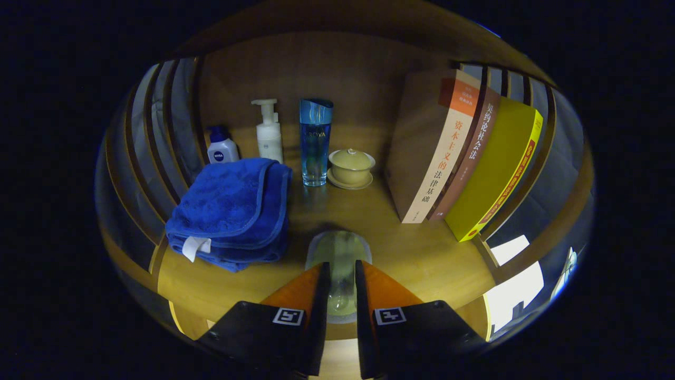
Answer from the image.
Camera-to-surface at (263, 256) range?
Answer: The camera is 17.1 cm from the surface at (263, 256).
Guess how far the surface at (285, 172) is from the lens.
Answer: About 23.3 cm.
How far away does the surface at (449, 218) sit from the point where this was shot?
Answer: It's roughly 27.4 cm from the lens.
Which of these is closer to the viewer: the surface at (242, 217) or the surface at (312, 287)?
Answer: The surface at (312, 287) is in front.
